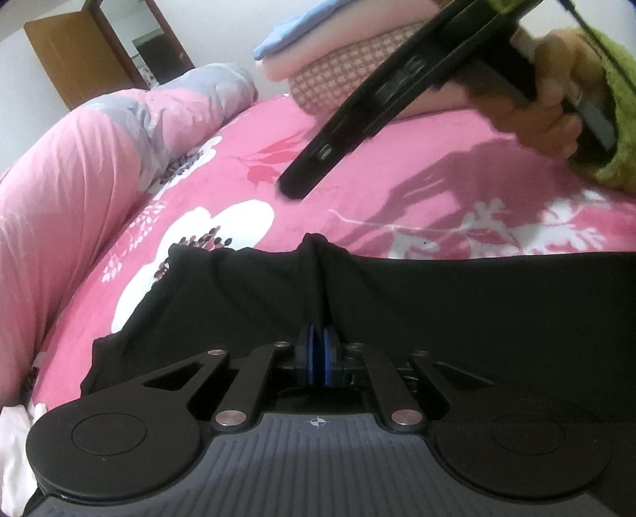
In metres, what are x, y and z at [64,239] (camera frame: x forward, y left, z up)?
(0.356, 0.416, 0.037)

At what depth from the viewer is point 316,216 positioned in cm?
26.0

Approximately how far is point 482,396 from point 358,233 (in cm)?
16.5

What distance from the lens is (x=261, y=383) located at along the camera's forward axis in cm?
7.9

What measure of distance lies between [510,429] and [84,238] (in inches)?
22.50

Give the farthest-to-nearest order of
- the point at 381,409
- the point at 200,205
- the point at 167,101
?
1. the point at 167,101
2. the point at 200,205
3. the point at 381,409

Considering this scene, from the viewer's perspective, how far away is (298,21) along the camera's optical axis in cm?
24.8

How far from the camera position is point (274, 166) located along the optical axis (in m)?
0.379

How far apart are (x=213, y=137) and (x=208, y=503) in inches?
30.16

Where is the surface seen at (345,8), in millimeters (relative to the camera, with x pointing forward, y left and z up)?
(227, -28, 266)

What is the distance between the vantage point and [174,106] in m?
0.603

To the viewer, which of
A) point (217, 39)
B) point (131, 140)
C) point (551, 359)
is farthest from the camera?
point (217, 39)

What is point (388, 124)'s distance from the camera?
13.27 inches

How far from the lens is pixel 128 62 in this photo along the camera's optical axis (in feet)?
5.547

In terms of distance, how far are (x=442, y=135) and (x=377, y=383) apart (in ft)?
0.901

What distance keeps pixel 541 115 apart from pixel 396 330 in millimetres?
145

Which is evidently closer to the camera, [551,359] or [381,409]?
[381,409]

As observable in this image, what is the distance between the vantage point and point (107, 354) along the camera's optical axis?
9.35 inches

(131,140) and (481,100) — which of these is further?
(131,140)

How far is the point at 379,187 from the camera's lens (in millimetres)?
248

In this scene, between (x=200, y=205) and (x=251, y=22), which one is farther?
(x=251, y=22)

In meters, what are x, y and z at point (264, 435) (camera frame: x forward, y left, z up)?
(0.056, 0.012, -0.037)

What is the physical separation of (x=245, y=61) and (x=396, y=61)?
5.581 feet
